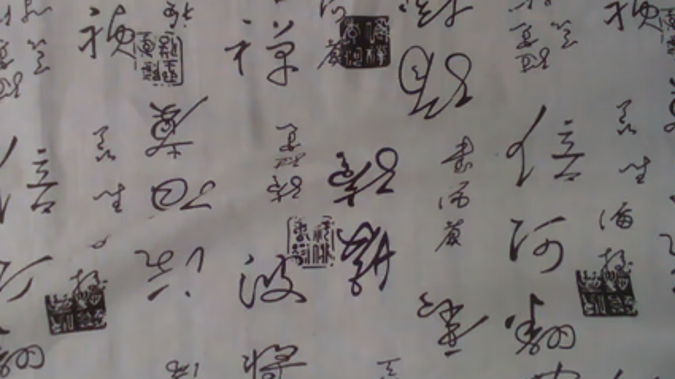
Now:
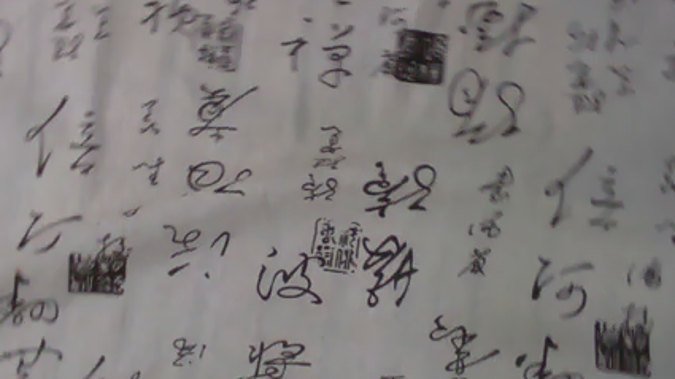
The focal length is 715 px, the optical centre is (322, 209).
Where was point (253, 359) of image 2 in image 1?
[248, 368]
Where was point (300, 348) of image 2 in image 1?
[293, 348]
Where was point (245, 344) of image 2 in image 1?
[237, 355]
